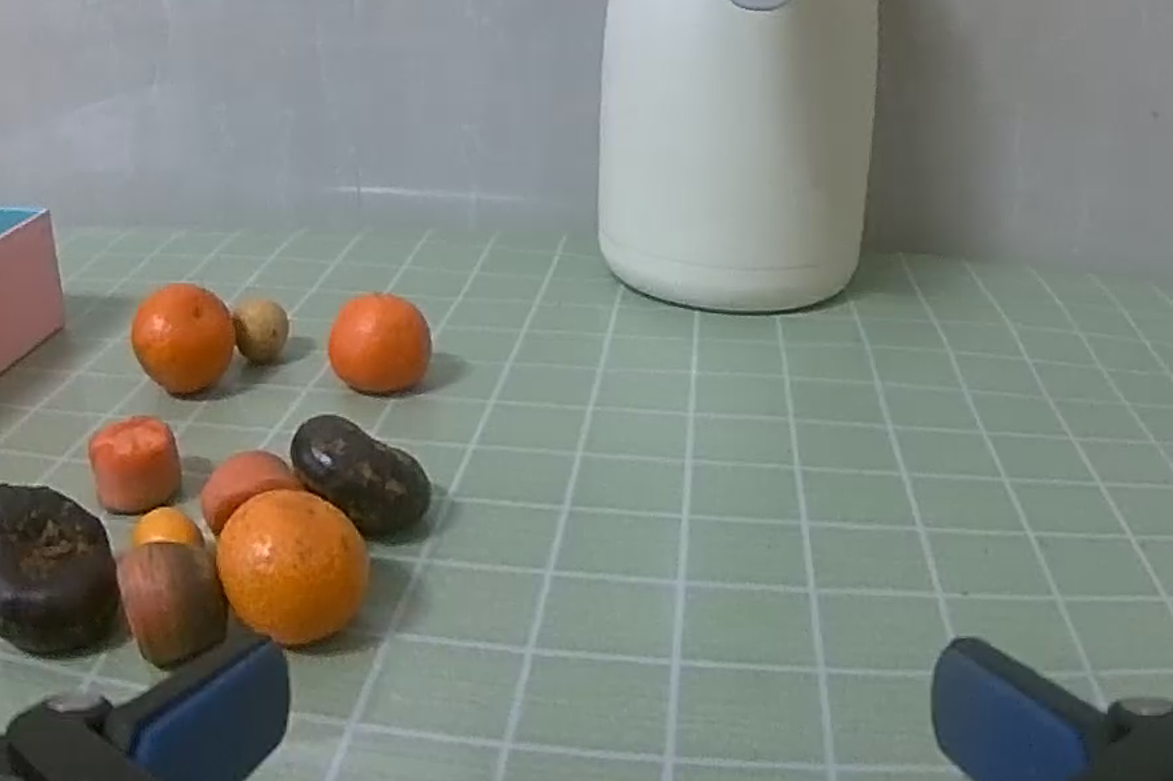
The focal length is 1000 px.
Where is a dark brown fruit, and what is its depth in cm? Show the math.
Location: (375, 483)
Endpoints: (301, 426), (419, 520)
Size in pixels = √((419 − 301)² + (520 − 426)²) = 151 px
Real size ≈ 4.3 cm
Distance from the camera = focal length × real size ÷ size in pixels = 1000 × 4.3 ÷ 151 = 28.5 cm
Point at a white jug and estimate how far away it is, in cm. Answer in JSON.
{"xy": [739, 43], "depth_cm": 38.6}
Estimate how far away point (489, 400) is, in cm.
36.3
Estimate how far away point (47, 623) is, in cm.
21.9
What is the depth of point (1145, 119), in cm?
49.4
